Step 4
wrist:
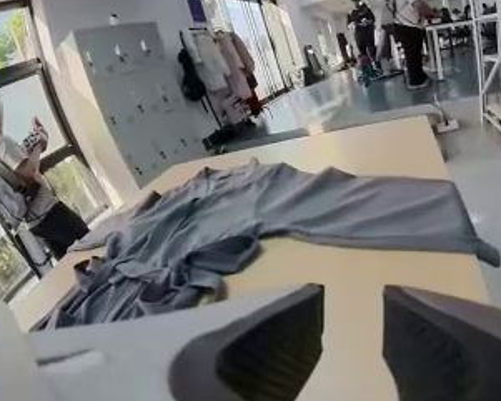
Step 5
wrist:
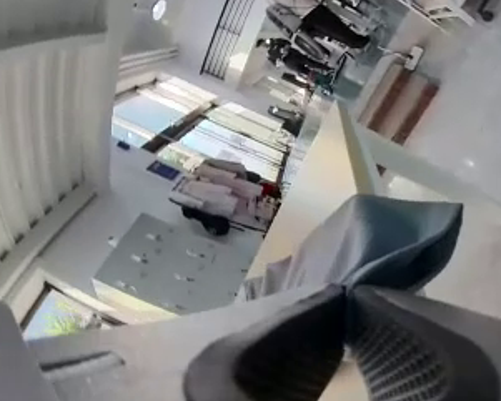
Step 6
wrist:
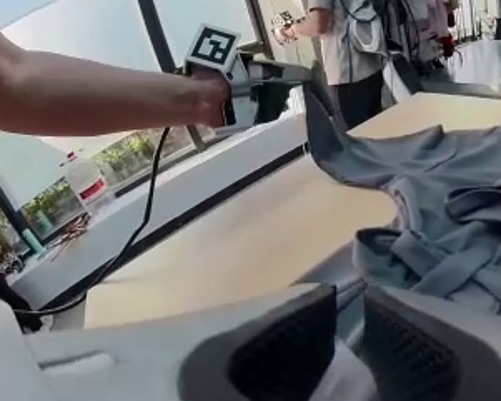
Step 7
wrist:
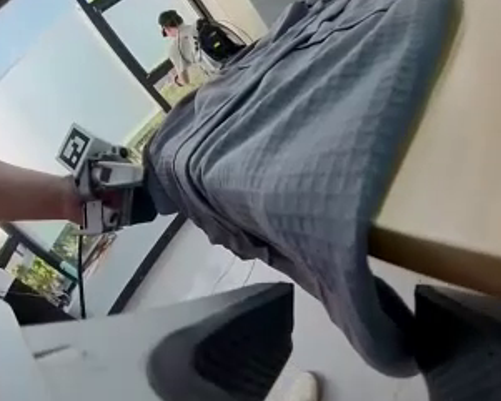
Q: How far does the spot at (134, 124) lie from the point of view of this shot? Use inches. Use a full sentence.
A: The camera's distance to the spot at (134, 124) comes out to 92.5 inches.
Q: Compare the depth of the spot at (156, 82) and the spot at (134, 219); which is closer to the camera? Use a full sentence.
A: Of the spot at (134, 219) and the spot at (156, 82), the one nearer the lens is the spot at (134, 219).
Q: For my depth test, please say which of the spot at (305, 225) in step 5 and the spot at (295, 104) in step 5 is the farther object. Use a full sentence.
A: Of the spot at (305, 225) in step 5 and the spot at (295, 104) in step 5, the one with the larger depth is the spot at (295, 104) in step 5.
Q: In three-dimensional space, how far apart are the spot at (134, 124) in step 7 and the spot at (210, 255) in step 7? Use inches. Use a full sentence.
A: The real-world distance between the spot at (134, 124) in step 7 and the spot at (210, 255) in step 7 is approximately 57.0 inches.
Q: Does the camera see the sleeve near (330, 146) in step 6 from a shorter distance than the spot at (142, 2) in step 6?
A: Yes
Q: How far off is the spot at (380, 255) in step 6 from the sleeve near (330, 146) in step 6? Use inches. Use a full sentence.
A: A straight line from the sleeve near (330, 146) in step 6 to the spot at (380, 255) in step 6 would be 10.5 inches long.
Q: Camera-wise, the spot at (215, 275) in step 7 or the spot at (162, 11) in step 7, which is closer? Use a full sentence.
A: Of the spot at (215, 275) in step 7 and the spot at (162, 11) in step 7, the lower depth value goes to the spot at (215, 275) in step 7.
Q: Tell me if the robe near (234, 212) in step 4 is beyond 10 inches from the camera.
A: Yes
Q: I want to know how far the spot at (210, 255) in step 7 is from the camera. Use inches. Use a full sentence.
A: In camera coordinates, the spot at (210, 255) in step 7 has a depth of 69.0 inches.
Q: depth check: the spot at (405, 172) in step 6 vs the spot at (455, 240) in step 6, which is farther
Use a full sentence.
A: Given the spot at (405, 172) in step 6 and the spot at (455, 240) in step 6, the farther one from the lens is the spot at (405, 172) in step 6.
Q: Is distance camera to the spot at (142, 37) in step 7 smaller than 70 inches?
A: No
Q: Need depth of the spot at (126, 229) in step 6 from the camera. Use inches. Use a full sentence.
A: From the lens, the spot at (126, 229) in step 6 is about 81.9 inches away.
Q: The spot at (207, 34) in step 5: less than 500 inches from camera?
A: Yes
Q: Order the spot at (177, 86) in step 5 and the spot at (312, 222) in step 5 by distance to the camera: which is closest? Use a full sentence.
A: Between the spot at (177, 86) in step 5 and the spot at (312, 222) in step 5, the one more in the foreground is the spot at (312, 222) in step 5.
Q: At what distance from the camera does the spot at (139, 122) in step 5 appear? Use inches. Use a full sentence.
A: As far as I can tell, the spot at (139, 122) in step 5 is 210.7 inches from the camera.
